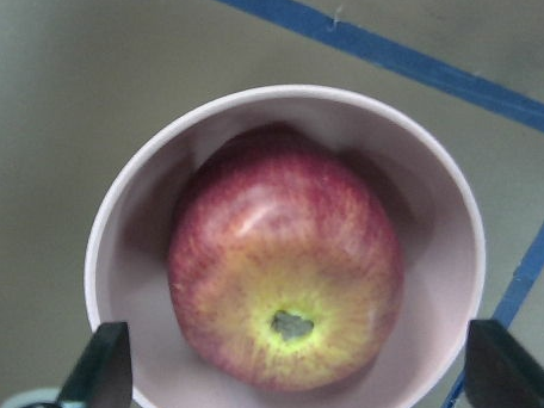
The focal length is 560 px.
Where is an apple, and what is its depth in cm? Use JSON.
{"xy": [284, 259], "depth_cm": 14.6}
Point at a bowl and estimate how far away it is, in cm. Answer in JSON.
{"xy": [421, 187], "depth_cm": 18.3}
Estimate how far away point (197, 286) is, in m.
0.150
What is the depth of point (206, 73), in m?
0.198
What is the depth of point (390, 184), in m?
0.192
